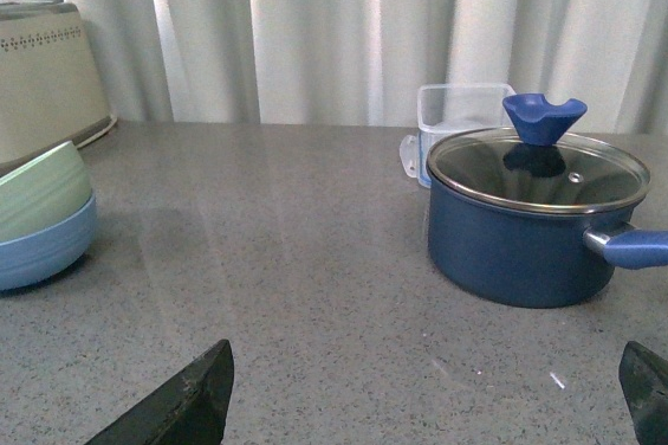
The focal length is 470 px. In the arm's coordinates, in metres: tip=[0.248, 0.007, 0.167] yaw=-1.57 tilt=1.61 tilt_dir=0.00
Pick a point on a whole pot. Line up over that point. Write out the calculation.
Whole pot: at (531, 225)
Where the gripper would land: below the picture
Gap right in the picture: about 0.093 m
Gap up in the picture: about 0.213 m
Picture right, in the arm's axes = (cos(yaw), sin(yaw)) = (cos(-1.57), sin(-1.57)) = (0.001, -1.000)
Picture up, in the arm's axes = (-sin(yaw), cos(yaw)) = (1.000, 0.001)
Move = gap right * picture right + gap up * picture up = 0.093 * (0.001, -1.000) + 0.213 * (1.000, 0.001) = (0.213, -0.093) m
New position = tip + move = (0.248, 0.007) + (0.213, -0.093) = (0.461, -0.086) m
Length of the move = sqrt(0.213^2 + (-0.093)^2) = 0.232 m
Already lined up (within 0.02 m)? 0.232 >= 0.02, so no
